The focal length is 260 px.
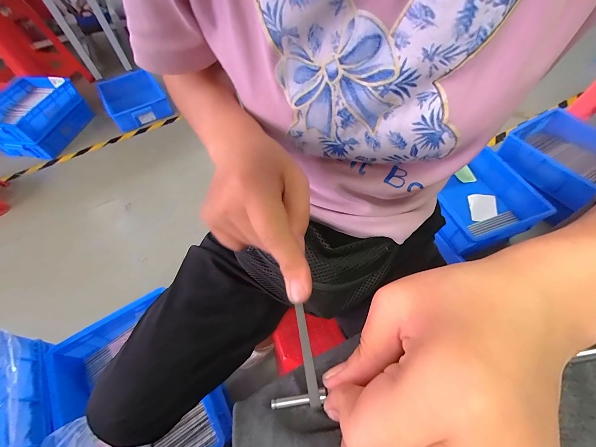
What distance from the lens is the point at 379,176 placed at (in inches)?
10.51

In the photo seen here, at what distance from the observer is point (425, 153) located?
216 millimetres

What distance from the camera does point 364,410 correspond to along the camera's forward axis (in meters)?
0.090

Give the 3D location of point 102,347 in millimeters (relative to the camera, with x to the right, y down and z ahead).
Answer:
(-519, 329, 702)

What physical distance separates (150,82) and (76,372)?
1641mm

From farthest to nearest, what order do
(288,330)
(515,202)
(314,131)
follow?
(515,202) → (288,330) → (314,131)

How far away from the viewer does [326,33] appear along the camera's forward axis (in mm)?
171

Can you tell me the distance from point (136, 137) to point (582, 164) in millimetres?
1909

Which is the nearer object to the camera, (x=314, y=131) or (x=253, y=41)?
(x=253, y=41)

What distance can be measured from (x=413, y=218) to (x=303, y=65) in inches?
8.33

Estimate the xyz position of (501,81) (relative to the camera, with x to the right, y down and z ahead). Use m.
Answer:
(0.127, -0.088, 0.165)

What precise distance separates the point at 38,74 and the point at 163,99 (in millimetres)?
652

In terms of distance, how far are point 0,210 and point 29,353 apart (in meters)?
0.899

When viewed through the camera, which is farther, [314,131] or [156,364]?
[156,364]

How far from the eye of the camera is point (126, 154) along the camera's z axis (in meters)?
1.292

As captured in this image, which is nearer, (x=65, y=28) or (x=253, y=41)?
(x=253, y=41)

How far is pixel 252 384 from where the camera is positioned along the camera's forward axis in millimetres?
727

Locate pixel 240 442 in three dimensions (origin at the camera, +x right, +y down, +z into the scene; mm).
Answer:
(-26, 100, 121)

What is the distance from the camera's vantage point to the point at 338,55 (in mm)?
177

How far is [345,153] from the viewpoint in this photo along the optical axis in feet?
0.765

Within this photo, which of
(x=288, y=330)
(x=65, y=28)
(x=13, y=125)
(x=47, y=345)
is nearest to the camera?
(x=288, y=330)

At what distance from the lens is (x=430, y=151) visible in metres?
0.213

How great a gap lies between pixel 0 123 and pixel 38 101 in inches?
9.06
